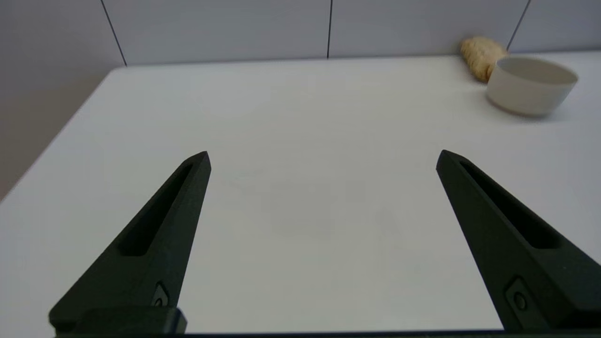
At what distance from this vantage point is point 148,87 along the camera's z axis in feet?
1.75

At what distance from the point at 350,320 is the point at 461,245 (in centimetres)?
13.5

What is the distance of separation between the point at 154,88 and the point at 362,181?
0.41 metres

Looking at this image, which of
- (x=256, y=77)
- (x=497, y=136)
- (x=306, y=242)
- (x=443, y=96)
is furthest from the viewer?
(x=256, y=77)

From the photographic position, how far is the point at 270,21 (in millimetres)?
578

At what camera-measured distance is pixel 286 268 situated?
27.3 centimetres

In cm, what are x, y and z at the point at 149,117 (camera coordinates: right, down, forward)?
(-23.8, -8.6, 46.0)

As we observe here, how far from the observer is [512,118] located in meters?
0.47

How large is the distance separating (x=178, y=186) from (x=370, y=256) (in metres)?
0.22

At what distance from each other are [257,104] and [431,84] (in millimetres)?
321

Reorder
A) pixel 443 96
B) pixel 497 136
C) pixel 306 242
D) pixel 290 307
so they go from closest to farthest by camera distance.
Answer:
pixel 290 307
pixel 306 242
pixel 497 136
pixel 443 96

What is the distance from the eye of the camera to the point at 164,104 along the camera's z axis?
0.49 meters

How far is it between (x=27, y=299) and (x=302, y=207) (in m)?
0.25

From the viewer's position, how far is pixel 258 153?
397 millimetres

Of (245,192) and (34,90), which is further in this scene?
(34,90)

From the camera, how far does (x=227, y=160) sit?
385 mm

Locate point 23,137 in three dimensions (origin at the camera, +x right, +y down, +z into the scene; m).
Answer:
(-0.627, -0.079, 0.668)

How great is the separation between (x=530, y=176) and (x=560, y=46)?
525 millimetres

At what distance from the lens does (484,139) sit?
427 millimetres

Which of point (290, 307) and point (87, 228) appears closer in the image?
point (290, 307)

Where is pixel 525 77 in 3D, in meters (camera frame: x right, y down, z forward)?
(0.376, -0.164, 0.511)

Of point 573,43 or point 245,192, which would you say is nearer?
point 245,192

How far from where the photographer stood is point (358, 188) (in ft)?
1.15
